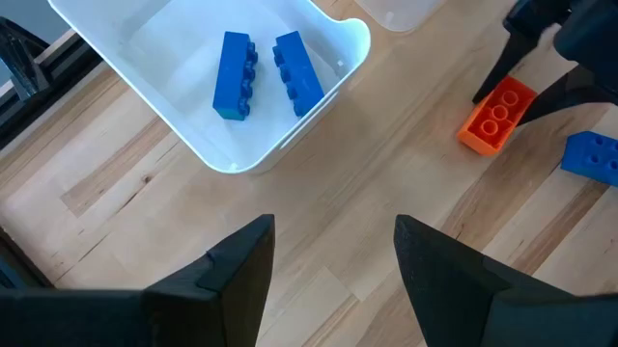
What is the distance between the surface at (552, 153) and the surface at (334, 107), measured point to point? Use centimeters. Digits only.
19.9
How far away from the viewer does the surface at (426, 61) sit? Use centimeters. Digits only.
28.6
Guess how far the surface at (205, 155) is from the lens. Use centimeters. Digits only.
20.5
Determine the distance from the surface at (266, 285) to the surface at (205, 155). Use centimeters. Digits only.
13.2
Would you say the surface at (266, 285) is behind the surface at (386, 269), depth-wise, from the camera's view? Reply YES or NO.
NO
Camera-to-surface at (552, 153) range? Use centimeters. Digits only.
27.6
